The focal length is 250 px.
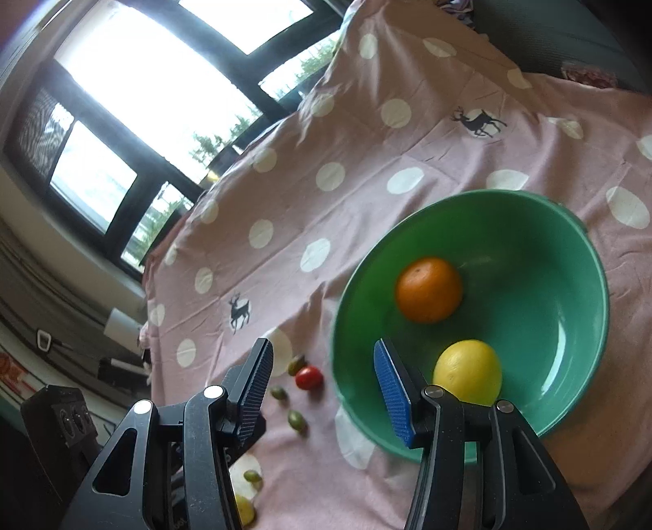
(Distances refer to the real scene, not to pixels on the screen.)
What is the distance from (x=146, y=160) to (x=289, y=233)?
979 millimetres

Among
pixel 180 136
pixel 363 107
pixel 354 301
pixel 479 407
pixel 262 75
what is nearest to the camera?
pixel 479 407

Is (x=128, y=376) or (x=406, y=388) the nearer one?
(x=406, y=388)

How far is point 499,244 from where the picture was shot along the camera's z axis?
17.5 centimetres

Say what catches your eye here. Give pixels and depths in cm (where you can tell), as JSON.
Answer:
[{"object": "green bowl", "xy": [570, 253]}, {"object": "yellow lemon", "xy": [467, 372], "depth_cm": 12.8}]

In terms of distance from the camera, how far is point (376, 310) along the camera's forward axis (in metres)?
0.223

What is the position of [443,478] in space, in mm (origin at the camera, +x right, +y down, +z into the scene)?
(28, 46, 40)

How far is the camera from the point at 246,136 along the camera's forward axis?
1071 mm

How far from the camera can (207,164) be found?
111.0cm

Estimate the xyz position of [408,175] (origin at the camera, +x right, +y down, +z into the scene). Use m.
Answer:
(0.135, -0.166, 0.365)

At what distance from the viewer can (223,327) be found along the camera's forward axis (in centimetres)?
48.4

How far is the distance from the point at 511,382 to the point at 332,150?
20.05 inches

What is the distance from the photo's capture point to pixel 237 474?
250 mm

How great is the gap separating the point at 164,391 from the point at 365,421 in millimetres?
560

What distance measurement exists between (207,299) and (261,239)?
0.641ft

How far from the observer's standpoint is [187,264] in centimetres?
60.3

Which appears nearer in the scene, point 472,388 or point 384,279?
point 472,388

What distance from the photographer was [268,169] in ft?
1.755
